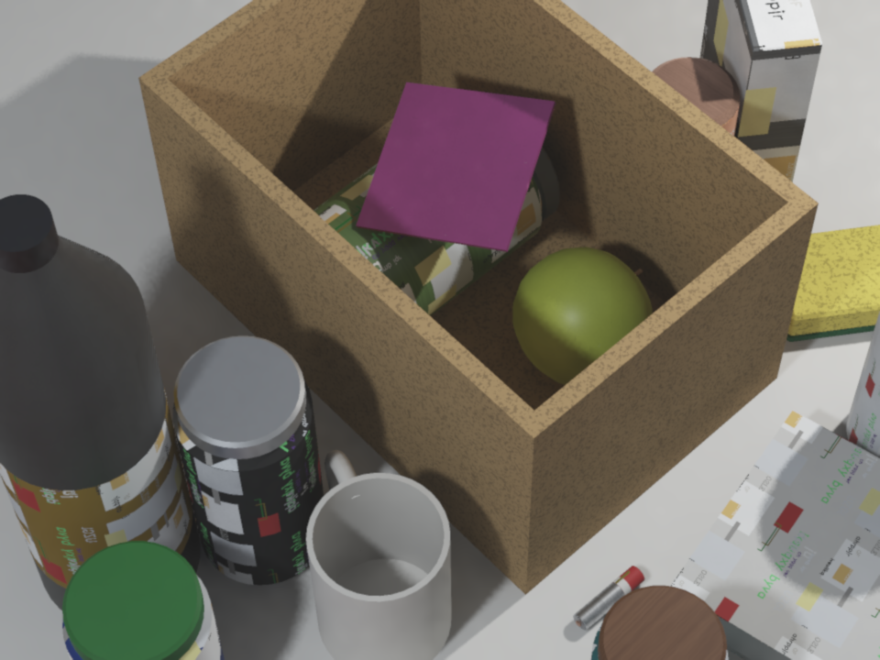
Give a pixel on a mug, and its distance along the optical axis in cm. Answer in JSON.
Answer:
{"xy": [379, 558], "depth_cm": 114.1}

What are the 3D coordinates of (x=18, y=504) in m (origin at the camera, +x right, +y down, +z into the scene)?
(-0.207, 0.086, 1.032)

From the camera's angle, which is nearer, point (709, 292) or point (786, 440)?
point (709, 292)

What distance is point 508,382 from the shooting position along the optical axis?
1202 millimetres

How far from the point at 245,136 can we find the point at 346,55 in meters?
0.08

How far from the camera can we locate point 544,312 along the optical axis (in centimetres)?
114.6

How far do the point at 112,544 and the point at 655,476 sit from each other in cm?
30.6

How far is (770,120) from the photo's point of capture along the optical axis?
117.2 centimetres

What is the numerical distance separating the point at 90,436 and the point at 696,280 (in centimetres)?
30.5

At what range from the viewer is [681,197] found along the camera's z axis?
1142mm

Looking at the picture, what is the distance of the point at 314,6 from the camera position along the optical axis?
3.824ft

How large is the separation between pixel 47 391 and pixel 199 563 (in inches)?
9.64

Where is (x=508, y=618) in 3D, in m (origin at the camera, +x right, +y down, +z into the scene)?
(0.037, 0.154, 1.125)

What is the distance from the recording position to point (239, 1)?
1363mm

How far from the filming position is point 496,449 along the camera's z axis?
103.6cm

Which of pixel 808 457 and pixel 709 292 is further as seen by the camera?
pixel 808 457

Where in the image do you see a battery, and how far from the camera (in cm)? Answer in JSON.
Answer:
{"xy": [608, 598], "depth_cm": 112.0}

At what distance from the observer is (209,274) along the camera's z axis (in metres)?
1.22

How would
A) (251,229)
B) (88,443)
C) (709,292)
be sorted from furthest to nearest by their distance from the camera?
(251,229) → (709,292) → (88,443)
